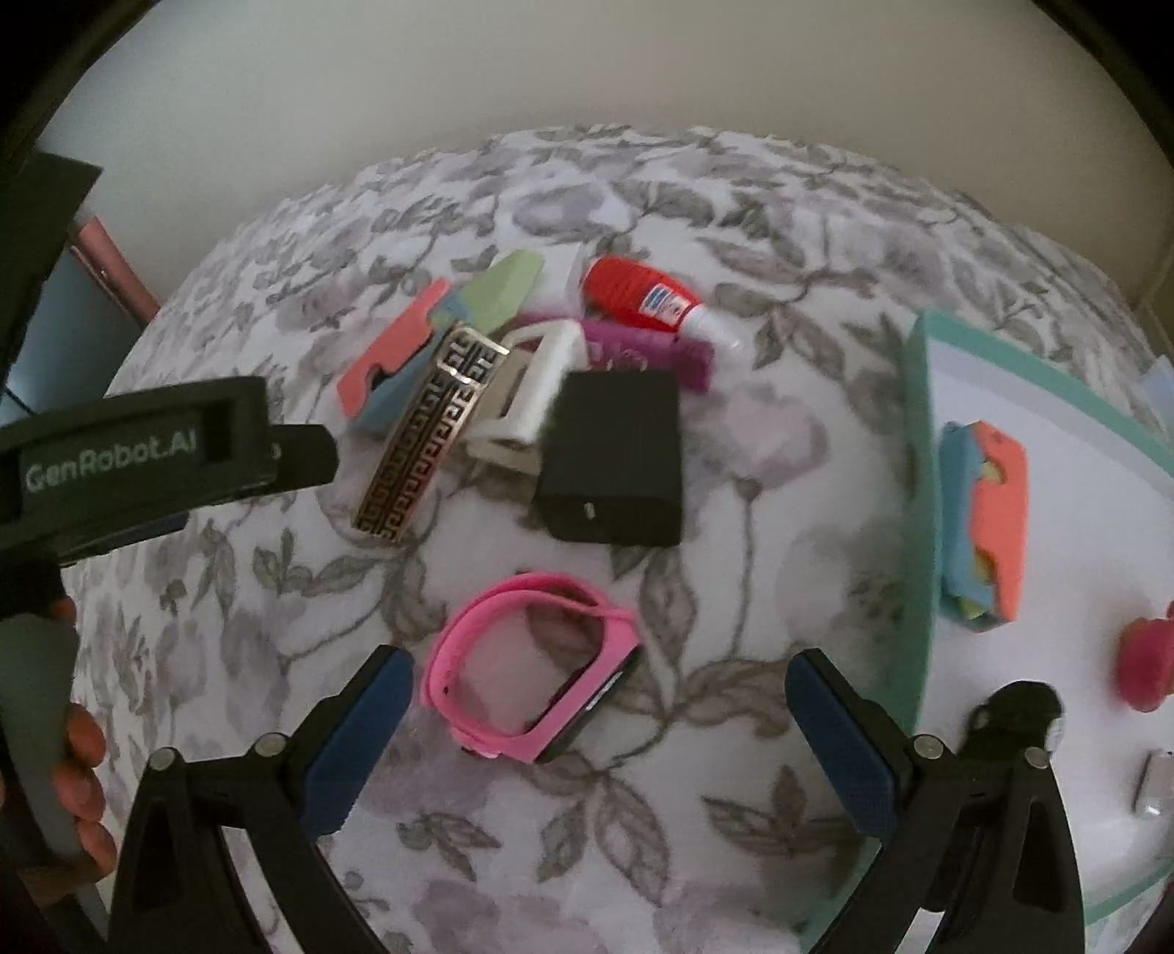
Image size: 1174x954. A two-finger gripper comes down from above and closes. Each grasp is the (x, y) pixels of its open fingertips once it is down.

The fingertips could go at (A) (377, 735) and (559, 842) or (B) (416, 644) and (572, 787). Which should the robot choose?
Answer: B

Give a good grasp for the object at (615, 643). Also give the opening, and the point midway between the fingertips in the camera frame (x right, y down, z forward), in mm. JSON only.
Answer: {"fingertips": [[464, 578], [626, 741]], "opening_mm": 73, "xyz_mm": [-17, 41, 130]}

